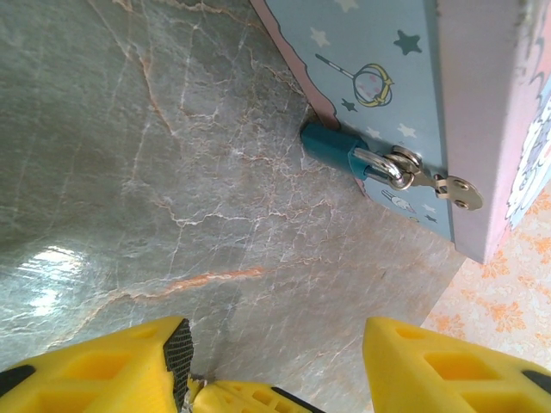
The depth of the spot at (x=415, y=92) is 3 in.
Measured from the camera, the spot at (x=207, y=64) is 4 in away.
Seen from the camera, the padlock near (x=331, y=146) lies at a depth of 5 in.
